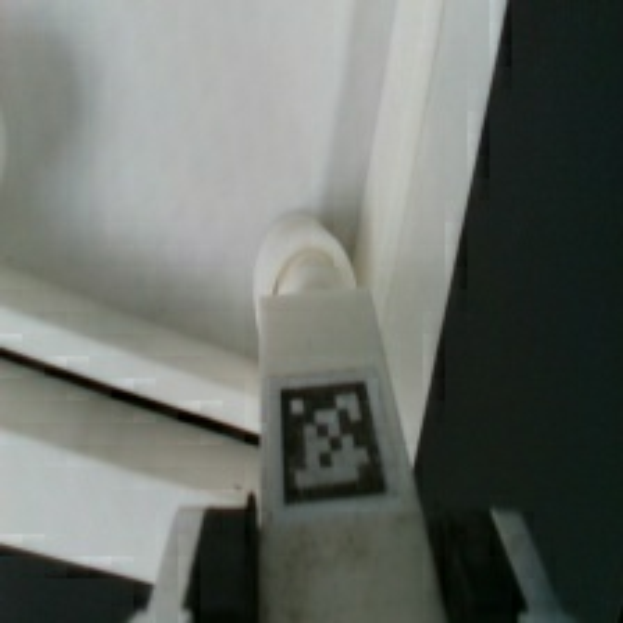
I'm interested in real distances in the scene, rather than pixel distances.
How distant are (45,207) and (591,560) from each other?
246mm

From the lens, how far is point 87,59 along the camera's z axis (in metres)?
0.139

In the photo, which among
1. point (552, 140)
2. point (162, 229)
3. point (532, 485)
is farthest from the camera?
point (532, 485)

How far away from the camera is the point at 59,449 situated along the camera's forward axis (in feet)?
0.416

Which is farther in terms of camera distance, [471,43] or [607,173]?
[607,173]

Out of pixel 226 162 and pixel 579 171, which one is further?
pixel 579 171

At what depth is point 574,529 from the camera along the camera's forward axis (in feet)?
0.681

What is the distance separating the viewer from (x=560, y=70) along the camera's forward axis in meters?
0.176

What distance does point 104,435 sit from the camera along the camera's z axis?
5.32 inches

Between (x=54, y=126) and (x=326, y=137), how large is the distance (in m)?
0.089

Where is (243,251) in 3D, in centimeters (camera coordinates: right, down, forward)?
(-2.6, -1.1, 15.7)

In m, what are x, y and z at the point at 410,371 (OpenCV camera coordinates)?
(0.032, 0.012, 0.149)

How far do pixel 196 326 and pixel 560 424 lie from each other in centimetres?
16.0

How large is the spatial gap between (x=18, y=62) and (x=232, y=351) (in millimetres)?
84

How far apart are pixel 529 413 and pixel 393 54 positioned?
0.109 m

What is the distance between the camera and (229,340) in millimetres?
159

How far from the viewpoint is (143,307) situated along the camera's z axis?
0.496 ft

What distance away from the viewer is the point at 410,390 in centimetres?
15.0

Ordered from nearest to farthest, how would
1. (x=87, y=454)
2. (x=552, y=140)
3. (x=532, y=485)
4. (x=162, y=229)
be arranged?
(x=87, y=454) → (x=162, y=229) → (x=552, y=140) → (x=532, y=485)

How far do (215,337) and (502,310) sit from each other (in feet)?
0.385

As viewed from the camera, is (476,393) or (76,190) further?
(476,393)

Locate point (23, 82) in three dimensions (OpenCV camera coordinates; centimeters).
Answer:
(-9.1, -3.9, 13.6)

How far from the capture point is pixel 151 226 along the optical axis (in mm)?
149
